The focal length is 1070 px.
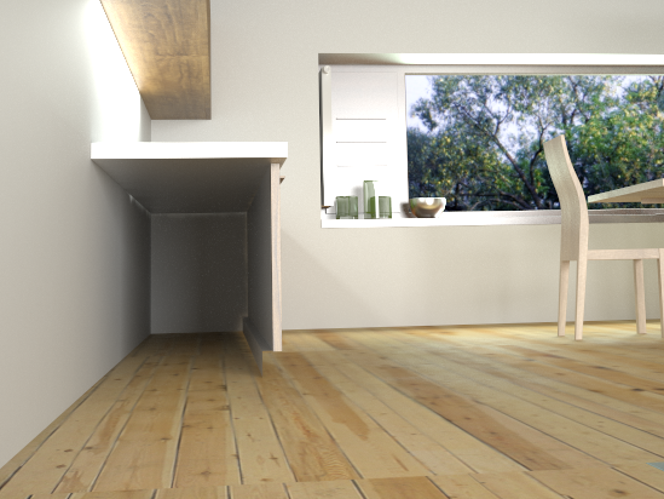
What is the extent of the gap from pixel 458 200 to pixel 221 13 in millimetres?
2079

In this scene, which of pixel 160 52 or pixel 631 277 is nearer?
pixel 160 52

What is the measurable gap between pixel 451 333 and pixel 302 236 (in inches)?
52.2

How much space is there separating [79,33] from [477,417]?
1.65m

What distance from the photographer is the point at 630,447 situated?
2.17 m

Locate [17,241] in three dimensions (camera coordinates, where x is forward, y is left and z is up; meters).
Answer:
(2.27, 0.66, 0.02)

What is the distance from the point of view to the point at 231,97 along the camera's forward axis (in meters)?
6.89

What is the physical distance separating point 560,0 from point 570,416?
5.06 meters

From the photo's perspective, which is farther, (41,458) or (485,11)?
(485,11)

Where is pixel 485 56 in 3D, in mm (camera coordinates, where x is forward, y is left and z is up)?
(7160, -1042, 1305)

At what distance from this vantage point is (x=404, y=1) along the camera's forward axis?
7.02 m

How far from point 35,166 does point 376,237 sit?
460cm

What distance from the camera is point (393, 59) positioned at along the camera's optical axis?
723 cm

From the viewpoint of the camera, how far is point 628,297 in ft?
23.4

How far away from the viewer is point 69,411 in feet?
9.79

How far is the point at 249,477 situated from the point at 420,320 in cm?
508

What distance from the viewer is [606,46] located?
7164 millimetres

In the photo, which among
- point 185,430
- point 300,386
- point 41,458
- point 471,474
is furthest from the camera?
point 300,386

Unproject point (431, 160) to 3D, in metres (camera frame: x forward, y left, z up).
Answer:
(7.46, -0.69, 0.62)

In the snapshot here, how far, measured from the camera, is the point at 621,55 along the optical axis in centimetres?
720

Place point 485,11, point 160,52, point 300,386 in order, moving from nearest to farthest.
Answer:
point 300,386
point 160,52
point 485,11

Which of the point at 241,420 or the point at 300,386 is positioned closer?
the point at 241,420

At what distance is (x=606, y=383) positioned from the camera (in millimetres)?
3340
